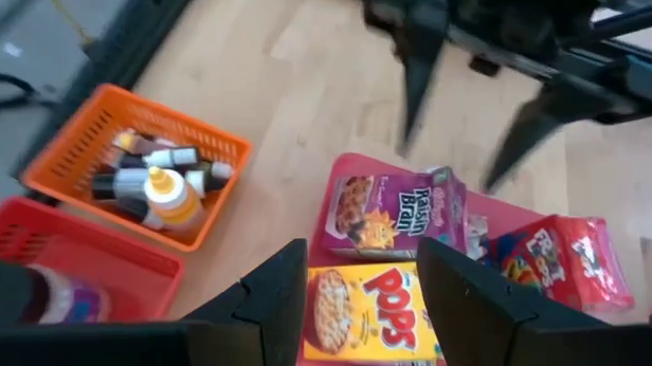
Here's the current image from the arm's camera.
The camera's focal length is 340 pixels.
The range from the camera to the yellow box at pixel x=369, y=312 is 0.265 m.
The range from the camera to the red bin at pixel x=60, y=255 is 0.303 m.
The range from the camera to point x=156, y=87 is 0.394 m.
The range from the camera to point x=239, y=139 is 0.319 m.
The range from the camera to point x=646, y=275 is 0.390 m.
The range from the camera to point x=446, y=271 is 0.083 m.
